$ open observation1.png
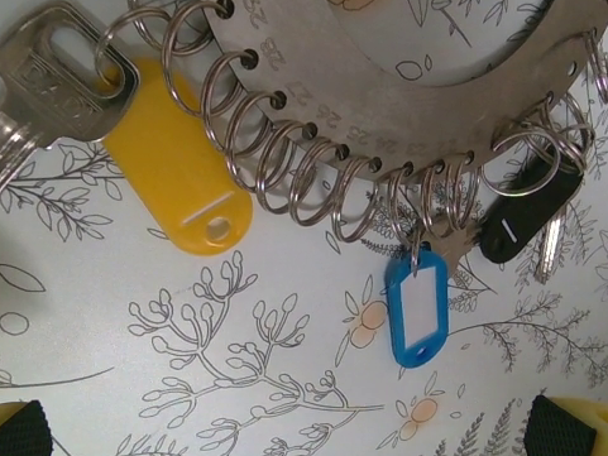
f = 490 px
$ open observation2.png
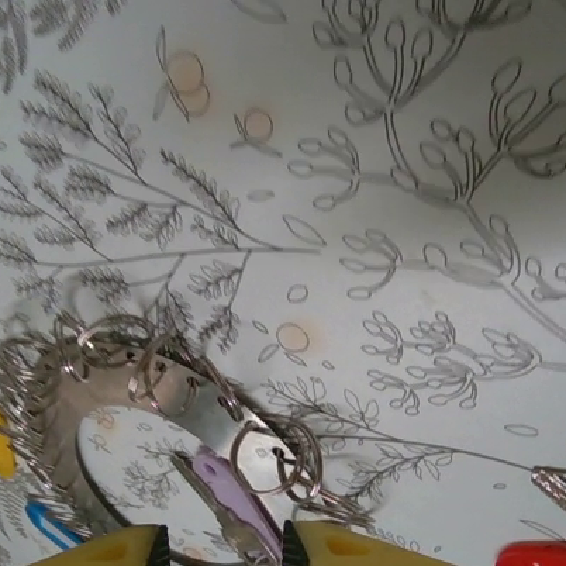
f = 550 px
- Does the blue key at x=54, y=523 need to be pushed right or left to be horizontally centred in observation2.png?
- right
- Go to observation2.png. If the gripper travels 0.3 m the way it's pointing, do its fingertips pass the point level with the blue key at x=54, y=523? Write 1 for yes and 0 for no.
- 1
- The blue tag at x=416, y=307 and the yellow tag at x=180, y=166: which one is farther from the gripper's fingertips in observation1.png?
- the blue tag
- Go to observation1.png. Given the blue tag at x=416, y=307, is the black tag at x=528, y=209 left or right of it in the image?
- right
